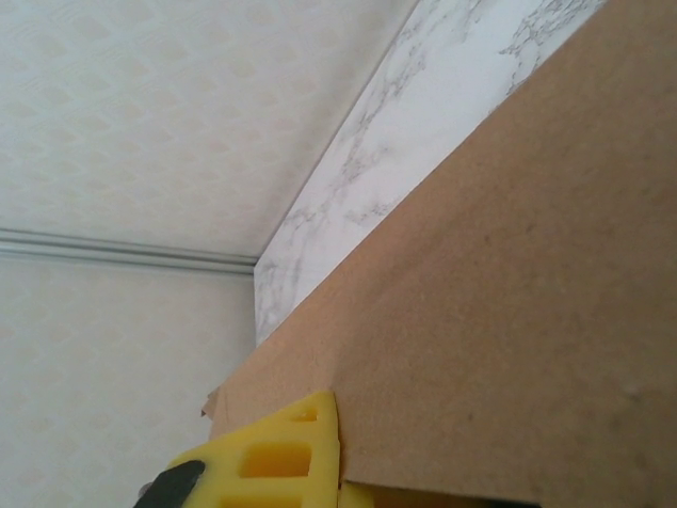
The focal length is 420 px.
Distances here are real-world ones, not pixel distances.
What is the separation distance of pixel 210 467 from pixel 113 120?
0.522 meters

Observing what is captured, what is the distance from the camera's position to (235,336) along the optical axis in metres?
0.771

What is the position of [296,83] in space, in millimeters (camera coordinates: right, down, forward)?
(-47, -193, 477)

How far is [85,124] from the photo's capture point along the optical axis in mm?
483

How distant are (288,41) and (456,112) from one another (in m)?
0.214

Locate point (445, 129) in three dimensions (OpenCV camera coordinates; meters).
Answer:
(0.081, -0.095, 0.321)

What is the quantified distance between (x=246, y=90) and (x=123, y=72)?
126mm

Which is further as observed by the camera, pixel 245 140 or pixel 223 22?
pixel 245 140

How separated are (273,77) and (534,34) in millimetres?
292

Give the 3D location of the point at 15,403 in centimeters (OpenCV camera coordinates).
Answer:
(-45.4, 21.1, 58.2)

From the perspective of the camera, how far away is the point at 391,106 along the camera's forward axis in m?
0.396

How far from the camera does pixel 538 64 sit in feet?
0.812

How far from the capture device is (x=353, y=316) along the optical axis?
0.095 meters

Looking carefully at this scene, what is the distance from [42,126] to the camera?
47.7 cm

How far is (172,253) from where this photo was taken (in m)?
0.768

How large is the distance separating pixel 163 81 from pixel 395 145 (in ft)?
0.861

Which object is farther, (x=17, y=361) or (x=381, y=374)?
(x=17, y=361)

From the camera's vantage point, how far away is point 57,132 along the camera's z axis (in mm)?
488

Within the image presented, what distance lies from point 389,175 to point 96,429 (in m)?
0.568

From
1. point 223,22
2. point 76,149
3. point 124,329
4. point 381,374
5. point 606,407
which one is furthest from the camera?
point 124,329

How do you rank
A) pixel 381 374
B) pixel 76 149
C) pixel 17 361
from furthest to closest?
pixel 17 361
pixel 76 149
pixel 381 374

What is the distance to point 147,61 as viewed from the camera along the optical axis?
1.392 feet
